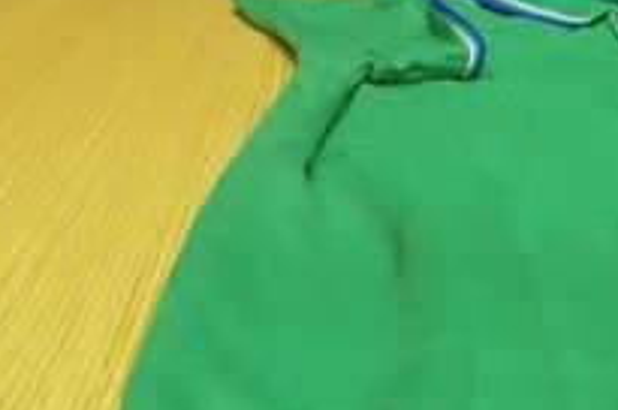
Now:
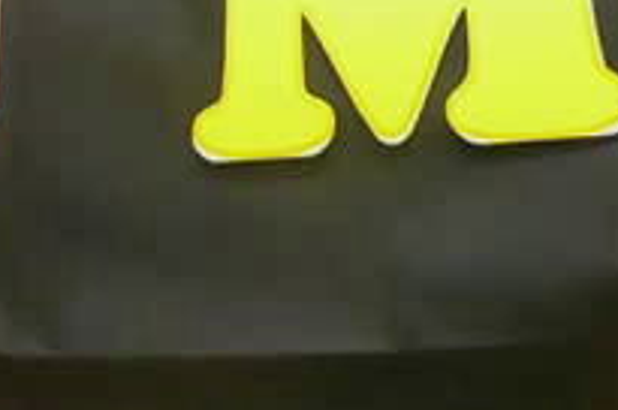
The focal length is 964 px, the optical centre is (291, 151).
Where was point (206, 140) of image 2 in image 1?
out of view
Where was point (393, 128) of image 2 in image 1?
out of view
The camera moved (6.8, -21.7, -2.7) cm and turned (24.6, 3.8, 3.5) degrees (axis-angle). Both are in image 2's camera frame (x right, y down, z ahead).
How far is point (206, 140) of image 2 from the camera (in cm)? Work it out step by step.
In image 1: out of view, so can't triangulate
Depth by eye ≈ 74.3 cm
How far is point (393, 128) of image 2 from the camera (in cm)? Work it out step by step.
In image 1: out of view, so can't triangulate
Depth by eye ≈ 73.7 cm
